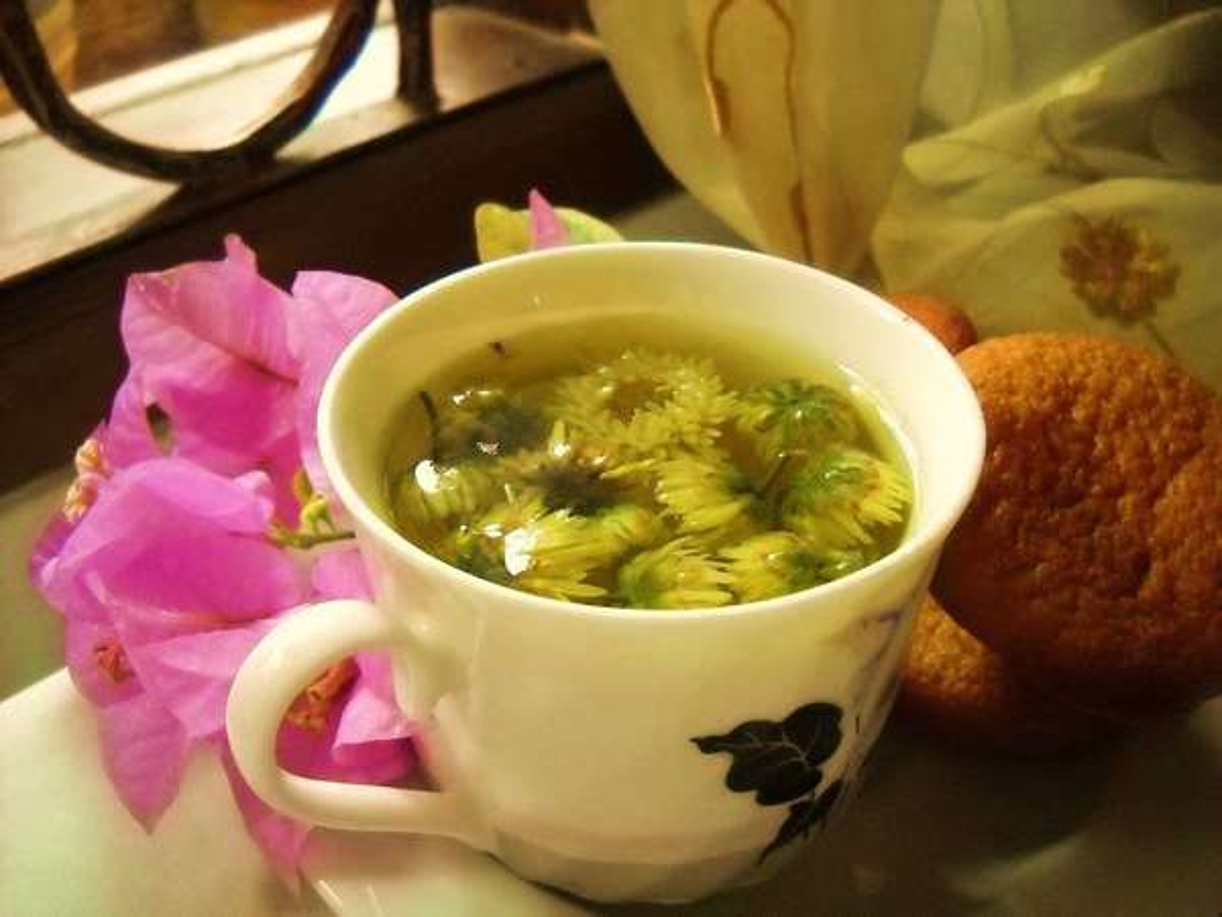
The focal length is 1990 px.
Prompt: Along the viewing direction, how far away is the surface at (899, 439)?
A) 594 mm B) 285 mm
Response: B) 285 mm

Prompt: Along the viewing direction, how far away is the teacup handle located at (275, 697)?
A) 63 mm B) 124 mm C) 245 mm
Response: C) 245 mm

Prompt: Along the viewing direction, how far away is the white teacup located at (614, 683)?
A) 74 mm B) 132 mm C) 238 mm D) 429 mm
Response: C) 238 mm

